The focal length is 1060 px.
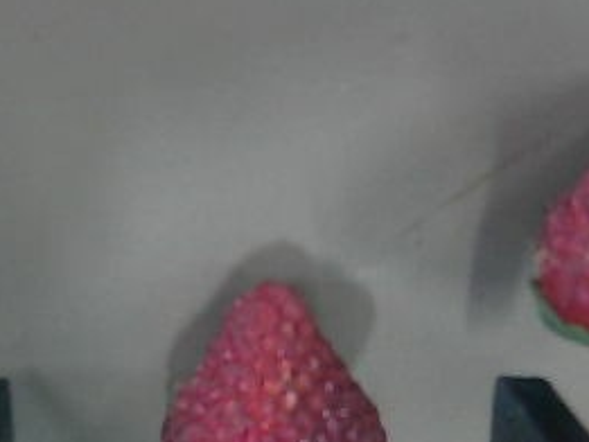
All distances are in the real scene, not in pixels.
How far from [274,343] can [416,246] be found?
1.08 inches

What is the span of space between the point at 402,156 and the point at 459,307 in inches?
1.28

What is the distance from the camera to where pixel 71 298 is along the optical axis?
0.14 metres

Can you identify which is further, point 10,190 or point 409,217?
point 409,217

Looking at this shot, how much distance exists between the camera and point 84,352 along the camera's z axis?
0.15 metres

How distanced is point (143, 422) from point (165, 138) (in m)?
0.05

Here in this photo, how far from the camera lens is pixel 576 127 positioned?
0.15 meters

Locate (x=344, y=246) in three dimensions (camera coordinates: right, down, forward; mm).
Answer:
(7, 4, 152)

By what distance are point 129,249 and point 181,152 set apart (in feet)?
0.05

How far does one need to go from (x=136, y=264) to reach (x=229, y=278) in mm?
14

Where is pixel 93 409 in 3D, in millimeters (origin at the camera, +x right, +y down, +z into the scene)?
(-30, 28, 156)

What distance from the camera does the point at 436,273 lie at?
16.1cm

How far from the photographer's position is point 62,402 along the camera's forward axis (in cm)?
15.4

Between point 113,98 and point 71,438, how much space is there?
5.9 cm

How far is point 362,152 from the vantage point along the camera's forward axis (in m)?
0.14

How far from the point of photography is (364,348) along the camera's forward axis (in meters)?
0.17

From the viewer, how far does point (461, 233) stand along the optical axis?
158mm

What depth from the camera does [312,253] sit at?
15.1 centimetres

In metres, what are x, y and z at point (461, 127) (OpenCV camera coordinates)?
(0.022, -0.013, 0.146)
